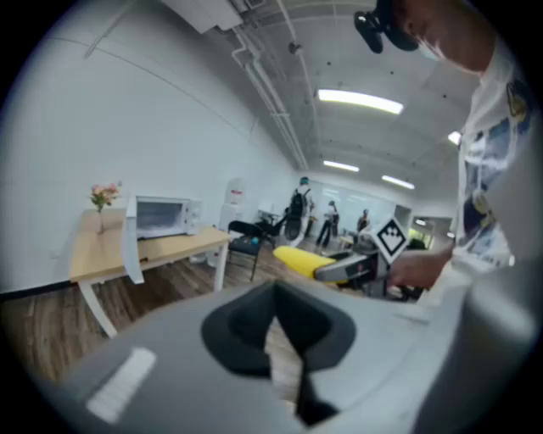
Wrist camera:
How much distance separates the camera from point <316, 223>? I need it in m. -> Somewhere near 5.190 meters.
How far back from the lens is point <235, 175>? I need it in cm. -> Point <235, 175> sits about 227.1 centimeters away.
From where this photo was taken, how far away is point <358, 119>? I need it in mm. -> Roughly 2451 millimeters.
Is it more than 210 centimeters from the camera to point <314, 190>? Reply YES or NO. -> YES
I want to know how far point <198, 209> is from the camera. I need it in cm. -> Estimated at 80.6 centimeters.
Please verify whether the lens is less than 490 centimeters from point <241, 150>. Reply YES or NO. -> YES
